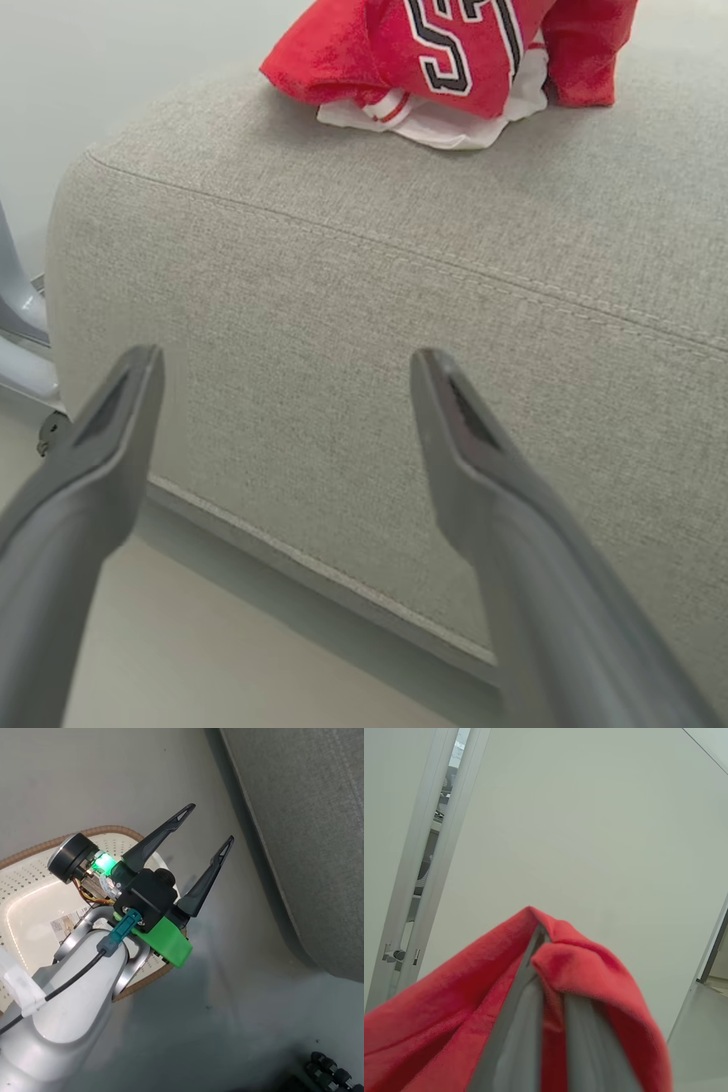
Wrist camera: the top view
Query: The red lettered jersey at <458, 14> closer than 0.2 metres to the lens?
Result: no
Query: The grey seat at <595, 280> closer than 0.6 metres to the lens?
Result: yes
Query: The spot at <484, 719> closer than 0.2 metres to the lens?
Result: no
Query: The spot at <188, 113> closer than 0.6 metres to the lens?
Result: yes
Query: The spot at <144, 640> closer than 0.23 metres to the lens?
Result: no
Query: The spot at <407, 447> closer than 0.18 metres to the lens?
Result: no
